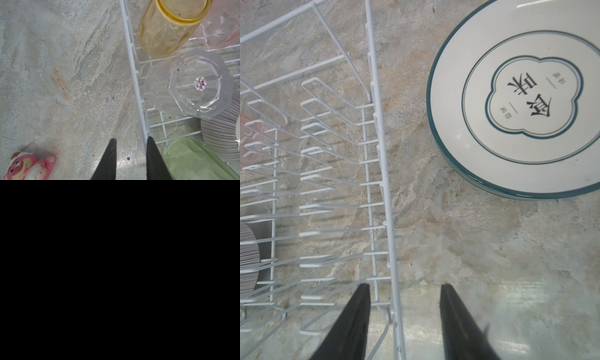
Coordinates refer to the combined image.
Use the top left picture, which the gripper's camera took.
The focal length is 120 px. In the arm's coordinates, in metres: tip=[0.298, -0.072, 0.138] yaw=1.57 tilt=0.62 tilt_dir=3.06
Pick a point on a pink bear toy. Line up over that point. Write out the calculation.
Pink bear toy: at (30, 166)
Where the gripper would land: (123, 116)
Gap right in the image: about -0.137 m
Gap up in the image: about -0.059 m
Image right, in the arm's axes = (cos(yaw), sin(yaw)) = (cos(1.57), sin(1.57)) = (0.001, 1.000)
Image up, in the arm's axes = (-sin(yaw), cos(yaw)) = (-1.000, 0.001)
Move = gap right * image right + gap up * image up = -0.137 * (0.001, 1.000) + (-0.059) * (-1.000, 0.001) = (0.059, -0.137) m
Target = tip + move = (0.298, -0.072) + (0.059, -0.137) = (0.357, -0.209) m
Distance to move = sqrt(0.059^2 + (-0.137)^2) = 0.149 m
Lined up before moving (within 0.02 m)? 0.149 >= 0.02, so no
